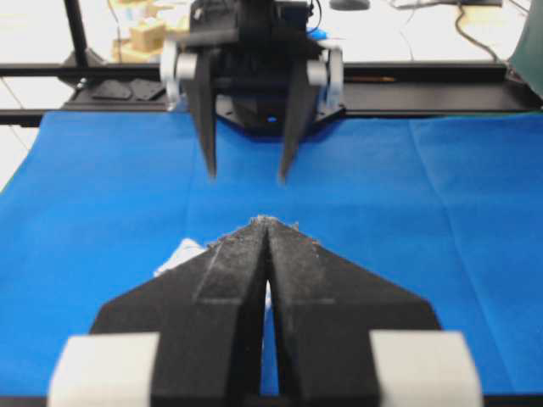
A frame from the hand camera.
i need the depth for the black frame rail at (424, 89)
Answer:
about 34.2 inches
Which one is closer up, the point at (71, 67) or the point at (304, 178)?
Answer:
the point at (304, 178)
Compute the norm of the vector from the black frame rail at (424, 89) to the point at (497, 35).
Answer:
about 16.1 inches
